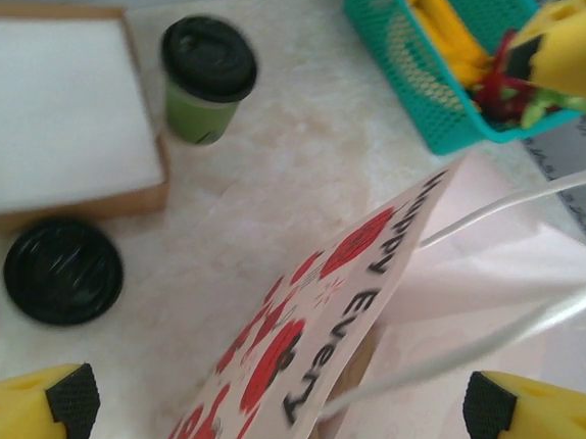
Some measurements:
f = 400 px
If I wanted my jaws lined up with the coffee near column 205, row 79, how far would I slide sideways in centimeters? 6.3cm to the left.
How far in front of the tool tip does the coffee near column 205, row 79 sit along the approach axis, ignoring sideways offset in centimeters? 28.8cm.
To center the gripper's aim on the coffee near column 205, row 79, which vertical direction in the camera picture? Up.
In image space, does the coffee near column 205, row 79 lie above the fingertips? Yes.
